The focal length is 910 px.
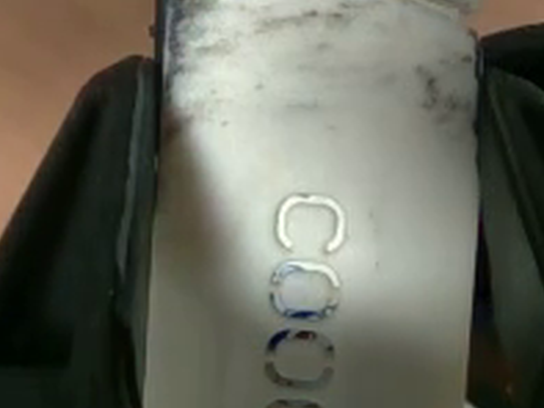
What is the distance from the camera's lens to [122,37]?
1.957ft

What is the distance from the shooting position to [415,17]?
0.482 ft

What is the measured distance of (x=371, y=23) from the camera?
0.146 meters

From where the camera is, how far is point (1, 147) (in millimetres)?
554

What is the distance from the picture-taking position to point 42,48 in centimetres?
60.1

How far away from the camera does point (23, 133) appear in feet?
1.830

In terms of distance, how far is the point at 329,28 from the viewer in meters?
0.144

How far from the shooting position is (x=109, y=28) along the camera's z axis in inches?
23.86

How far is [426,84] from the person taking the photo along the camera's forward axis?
145mm
